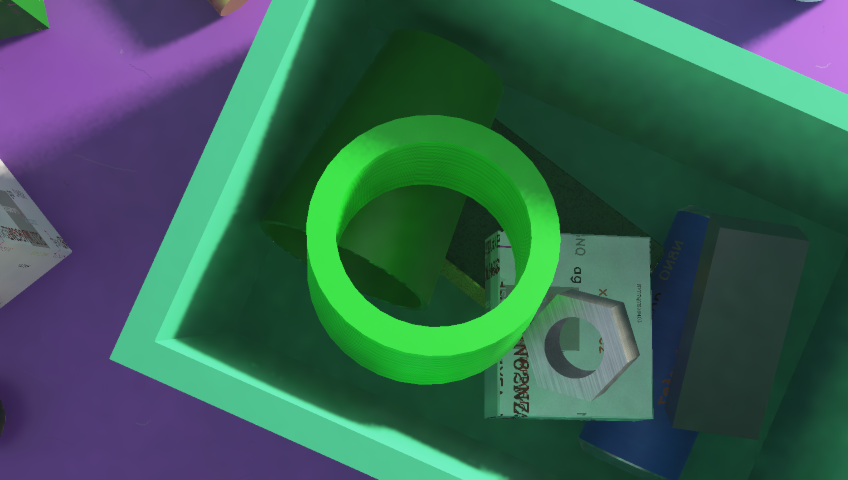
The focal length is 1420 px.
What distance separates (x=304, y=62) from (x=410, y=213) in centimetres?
7.9

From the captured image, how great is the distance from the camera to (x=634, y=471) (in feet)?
2.252

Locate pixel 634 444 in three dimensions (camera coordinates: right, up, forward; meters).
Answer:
(0.101, -0.098, 0.685)

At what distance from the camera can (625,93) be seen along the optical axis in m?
0.634

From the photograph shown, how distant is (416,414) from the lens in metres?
0.728

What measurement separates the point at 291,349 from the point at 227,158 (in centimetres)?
23.0

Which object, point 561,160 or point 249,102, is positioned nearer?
point 249,102

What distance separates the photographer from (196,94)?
0.748 metres

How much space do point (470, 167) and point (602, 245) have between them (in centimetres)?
9.5

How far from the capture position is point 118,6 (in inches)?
29.55

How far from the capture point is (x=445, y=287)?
29.17 inches

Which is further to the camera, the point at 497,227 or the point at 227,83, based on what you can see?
the point at 227,83

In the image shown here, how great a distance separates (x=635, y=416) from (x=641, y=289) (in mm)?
57

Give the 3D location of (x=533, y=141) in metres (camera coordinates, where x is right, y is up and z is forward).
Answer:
(0.057, 0.052, 0.745)

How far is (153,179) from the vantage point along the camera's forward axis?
746 millimetres

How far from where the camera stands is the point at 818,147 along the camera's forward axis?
22.56 inches
